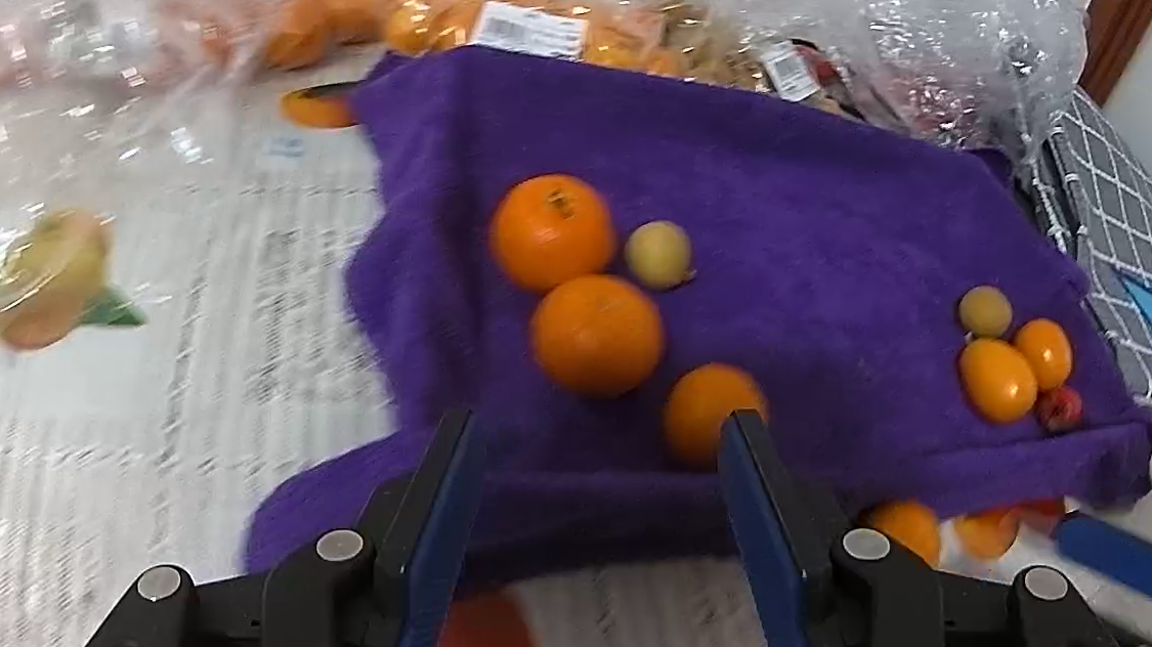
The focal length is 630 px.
Input: Taking depth into account, what's the distance between the purple towel at (843, 240) and the orange at (598, 332)? Report lengths in inches. Number only.
Output: 6.6
Input: Which is farther from the spot the photo was taken from, the orange at (598, 332) or the purple towel?
Output: purple towel
Input: What width must the gripper clear to close on the orange at (598, 332)? Report lengths in inches. Number only.
Output: 1.6
